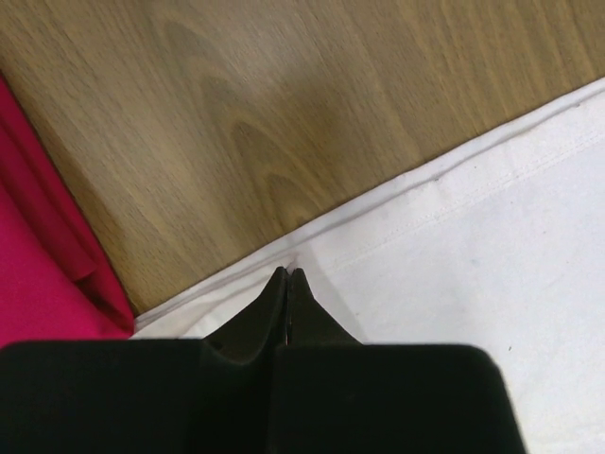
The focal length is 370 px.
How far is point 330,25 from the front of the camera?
0.481 feet

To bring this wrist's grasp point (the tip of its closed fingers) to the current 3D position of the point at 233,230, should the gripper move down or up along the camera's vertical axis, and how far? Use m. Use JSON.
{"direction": "up", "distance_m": 0.019}

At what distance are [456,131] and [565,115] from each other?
1.94 inches

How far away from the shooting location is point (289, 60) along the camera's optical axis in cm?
15.0

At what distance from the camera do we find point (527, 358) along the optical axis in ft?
0.66

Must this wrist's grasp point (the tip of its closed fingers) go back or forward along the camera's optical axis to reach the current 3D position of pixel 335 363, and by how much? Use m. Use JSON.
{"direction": "back", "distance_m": 0.116}

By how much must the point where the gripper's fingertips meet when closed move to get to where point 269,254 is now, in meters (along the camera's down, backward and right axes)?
(-0.008, -0.026, -0.010)

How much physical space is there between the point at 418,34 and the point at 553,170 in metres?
0.09

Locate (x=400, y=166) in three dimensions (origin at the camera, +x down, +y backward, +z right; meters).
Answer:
(-0.029, -0.165, 0.043)

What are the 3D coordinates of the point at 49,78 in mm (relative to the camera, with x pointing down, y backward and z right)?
(-62, -147, -102)

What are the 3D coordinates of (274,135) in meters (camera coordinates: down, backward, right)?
(-0.041, -0.158, -0.013)

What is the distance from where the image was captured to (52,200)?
151mm

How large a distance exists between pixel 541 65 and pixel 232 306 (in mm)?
175

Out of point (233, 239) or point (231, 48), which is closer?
point (231, 48)

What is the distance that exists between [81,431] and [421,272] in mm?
169

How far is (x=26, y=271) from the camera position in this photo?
125 millimetres

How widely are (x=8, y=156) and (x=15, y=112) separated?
0.81 inches

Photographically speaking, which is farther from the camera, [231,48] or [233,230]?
[233,230]

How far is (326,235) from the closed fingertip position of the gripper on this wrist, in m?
0.03

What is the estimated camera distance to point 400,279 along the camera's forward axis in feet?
0.60

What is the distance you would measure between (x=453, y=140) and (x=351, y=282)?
0.08 meters

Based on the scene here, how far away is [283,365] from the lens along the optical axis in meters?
0.03

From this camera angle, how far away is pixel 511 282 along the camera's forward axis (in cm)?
18.5

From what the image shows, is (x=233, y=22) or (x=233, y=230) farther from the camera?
(x=233, y=230)

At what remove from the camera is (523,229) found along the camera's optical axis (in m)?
0.18
